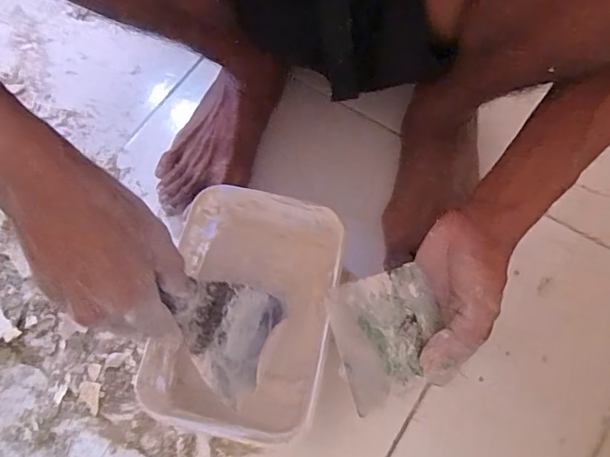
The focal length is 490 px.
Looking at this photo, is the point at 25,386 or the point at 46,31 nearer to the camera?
the point at 25,386

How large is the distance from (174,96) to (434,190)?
0.319 meters

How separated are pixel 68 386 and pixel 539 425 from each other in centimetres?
42.3

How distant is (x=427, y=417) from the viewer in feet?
1.407

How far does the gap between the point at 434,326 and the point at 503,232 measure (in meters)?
0.082

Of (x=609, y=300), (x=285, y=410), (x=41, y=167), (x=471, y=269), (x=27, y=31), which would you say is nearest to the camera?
(x=41, y=167)

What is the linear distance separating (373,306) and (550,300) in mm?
240

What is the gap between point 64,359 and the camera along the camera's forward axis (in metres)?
0.458

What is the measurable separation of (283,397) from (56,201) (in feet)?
0.844

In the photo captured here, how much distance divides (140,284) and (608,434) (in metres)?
0.406

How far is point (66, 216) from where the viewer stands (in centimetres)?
24.7

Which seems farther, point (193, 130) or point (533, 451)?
point (193, 130)

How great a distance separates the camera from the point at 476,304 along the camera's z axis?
1.064 ft

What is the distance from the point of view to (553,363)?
1.465ft

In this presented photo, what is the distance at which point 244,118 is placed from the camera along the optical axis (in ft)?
1.587

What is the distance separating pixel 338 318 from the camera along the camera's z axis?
0.991 feet

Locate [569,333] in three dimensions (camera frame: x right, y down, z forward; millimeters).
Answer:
(247, 98, 455)

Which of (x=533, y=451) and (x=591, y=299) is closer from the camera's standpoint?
(x=533, y=451)

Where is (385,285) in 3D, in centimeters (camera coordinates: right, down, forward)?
(5.6, 3.9, 33.8)

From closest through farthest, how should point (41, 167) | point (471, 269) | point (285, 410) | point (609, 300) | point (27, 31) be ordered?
point (41, 167) < point (471, 269) < point (285, 410) < point (609, 300) < point (27, 31)

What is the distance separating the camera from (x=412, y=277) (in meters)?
0.355

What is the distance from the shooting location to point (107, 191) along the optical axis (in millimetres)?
259

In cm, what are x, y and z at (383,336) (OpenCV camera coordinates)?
(5.2, 7.1, 32.0)
